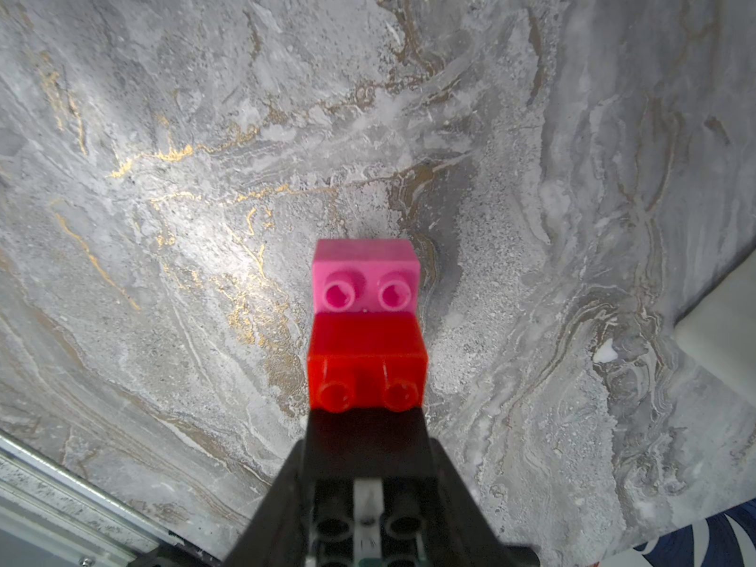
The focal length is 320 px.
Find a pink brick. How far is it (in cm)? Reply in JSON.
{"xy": [363, 272], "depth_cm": 10.1}
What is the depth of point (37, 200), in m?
0.165
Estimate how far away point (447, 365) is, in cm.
23.4
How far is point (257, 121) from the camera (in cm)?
15.9
